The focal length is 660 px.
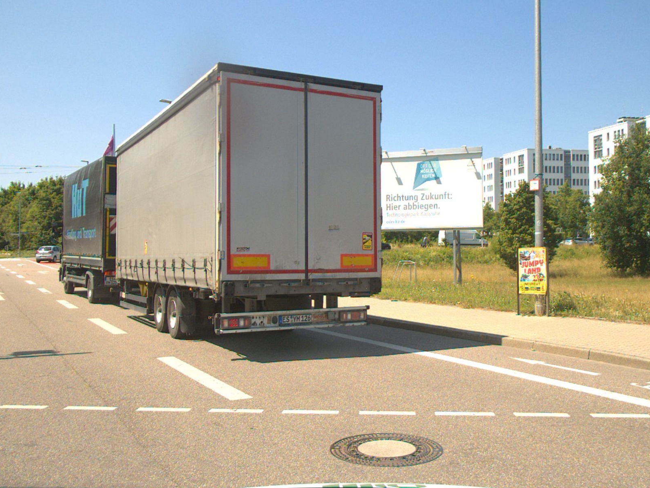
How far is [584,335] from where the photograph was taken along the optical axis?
9.89 m

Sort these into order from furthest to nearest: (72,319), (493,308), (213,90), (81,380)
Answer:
(72,319), (493,308), (213,90), (81,380)

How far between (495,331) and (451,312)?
2.95m

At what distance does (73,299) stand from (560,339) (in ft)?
51.6

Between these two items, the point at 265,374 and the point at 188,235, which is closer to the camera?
the point at 265,374

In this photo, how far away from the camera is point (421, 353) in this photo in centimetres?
932

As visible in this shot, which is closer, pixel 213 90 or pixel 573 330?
pixel 213 90

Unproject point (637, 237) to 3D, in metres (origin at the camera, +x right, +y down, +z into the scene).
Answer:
(28.36, -0.58, 58.90)

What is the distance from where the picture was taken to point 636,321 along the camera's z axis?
36.3 ft

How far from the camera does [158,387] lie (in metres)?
7.27

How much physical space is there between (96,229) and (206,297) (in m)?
7.78

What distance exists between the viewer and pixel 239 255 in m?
8.30

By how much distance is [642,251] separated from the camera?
59.3m

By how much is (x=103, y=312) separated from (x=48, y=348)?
6.27 metres

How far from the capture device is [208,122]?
9050mm

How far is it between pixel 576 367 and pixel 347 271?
3.17 m

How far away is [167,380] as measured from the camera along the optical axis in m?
7.68

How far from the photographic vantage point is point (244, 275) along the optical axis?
829cm

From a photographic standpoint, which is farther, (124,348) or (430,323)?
(430,323)

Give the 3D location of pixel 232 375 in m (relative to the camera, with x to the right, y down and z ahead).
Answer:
(-1.13, 1.54, 8.05)

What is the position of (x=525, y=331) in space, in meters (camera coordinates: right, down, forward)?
(3.28, 1.36, 10.65)

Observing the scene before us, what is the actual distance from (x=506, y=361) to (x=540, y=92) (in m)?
6.16

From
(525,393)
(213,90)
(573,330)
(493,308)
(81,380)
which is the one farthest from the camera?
(493,308)
